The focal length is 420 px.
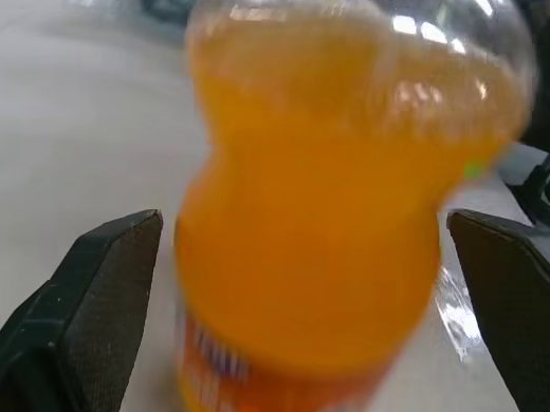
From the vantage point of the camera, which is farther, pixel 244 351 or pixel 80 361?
pixel 244 351

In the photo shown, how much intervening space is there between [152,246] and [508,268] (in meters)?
0.072

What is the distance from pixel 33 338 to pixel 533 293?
0.078 m

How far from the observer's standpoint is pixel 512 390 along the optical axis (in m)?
0.076

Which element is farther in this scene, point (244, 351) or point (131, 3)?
point (131, 3)

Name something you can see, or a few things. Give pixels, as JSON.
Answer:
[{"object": "bottle", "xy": [329, 207]}]

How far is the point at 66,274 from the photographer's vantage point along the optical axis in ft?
0.213

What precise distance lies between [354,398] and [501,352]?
0.035m

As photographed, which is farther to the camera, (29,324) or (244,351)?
(244,351)

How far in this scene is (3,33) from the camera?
0.323 metres

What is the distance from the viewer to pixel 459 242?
0.310ft

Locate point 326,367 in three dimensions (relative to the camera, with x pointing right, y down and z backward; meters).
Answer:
(0.010, 0.032, -0.084)

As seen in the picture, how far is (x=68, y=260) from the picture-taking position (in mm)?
67

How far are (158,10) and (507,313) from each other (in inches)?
14.12

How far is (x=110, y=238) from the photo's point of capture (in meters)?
0.073

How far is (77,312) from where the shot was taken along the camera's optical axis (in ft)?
0.195

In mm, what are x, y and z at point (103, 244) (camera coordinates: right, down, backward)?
(-30, 7, -71)

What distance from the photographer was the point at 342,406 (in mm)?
97
